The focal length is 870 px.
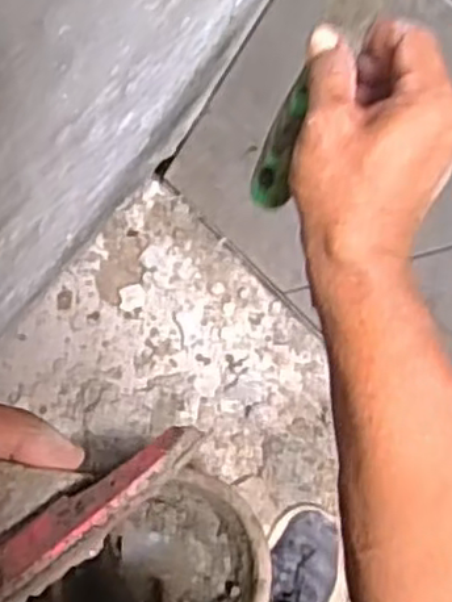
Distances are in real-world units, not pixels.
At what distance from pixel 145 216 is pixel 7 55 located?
108.5 cm

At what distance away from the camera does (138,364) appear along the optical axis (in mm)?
1334

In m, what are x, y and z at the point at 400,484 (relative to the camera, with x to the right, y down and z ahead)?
(0.077, 0.082, 0.403)

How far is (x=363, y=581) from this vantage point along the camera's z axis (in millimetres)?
407

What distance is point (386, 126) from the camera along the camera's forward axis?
1.449ft

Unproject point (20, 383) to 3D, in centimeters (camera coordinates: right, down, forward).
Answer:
(-30.8, 12.3, 128.0)

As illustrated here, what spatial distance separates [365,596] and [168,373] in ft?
3.117

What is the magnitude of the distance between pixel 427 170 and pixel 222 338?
0.925 m

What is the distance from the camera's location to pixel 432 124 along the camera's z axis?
1.452 ft

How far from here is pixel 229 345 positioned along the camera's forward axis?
136.0cm

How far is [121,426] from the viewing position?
4.305ft

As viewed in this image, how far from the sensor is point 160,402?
1331 mm

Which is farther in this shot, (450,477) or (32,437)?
(450,477)

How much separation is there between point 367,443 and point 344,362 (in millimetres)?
42

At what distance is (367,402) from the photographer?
0.422 m

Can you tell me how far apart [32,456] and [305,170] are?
22.2cm

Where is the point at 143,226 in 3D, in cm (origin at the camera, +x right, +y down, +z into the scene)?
(-12.6, -11.2, 131.5)

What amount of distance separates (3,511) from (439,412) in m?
0.207

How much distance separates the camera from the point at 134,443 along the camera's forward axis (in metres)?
1.344
